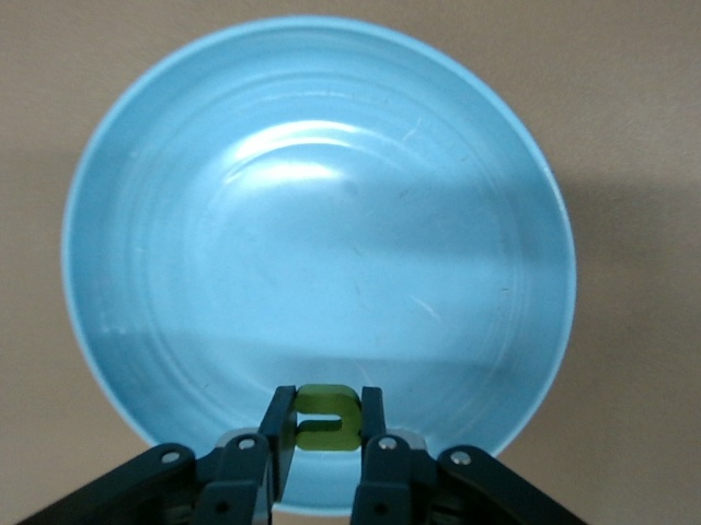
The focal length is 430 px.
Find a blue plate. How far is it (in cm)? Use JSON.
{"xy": [308, 202], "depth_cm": 17.6}
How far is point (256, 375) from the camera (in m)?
0.197
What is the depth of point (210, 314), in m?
0.192
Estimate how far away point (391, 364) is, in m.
0.189
